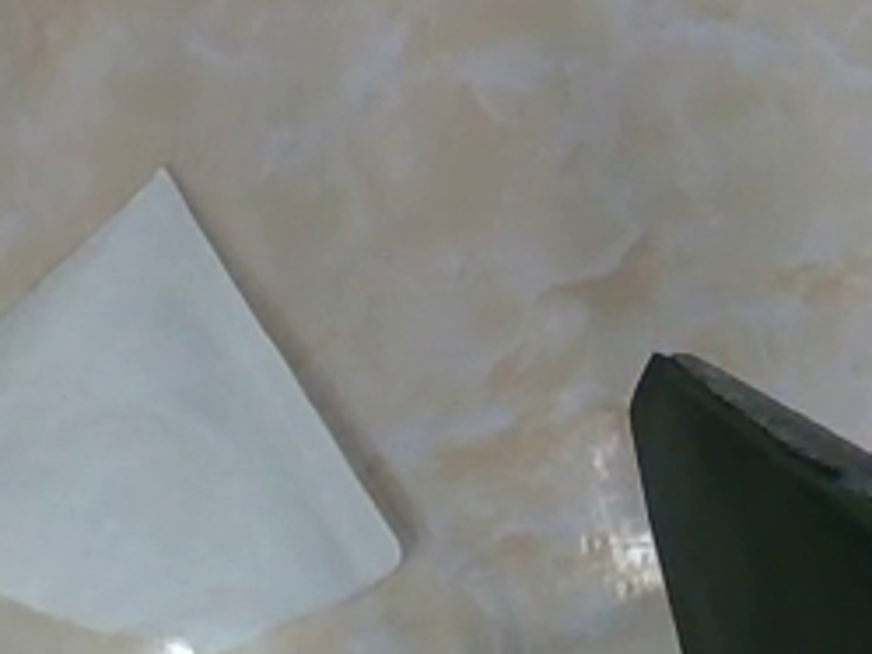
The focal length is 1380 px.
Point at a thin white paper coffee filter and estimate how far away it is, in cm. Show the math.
Pixel: (117, 463)
Opposite edges: (14, 309), (227, 650)
Size in pixels = √((227 − 14)² + (650 − 309)²) = 402 px
Physical size ≈ 10.5 cm
Depth = focal length × physical size / size in pixels = 1380 × 10.5 / 402 = 36.0 cm
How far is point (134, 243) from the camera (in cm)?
35.6
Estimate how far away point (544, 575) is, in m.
0.302
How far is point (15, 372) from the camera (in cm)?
36.8
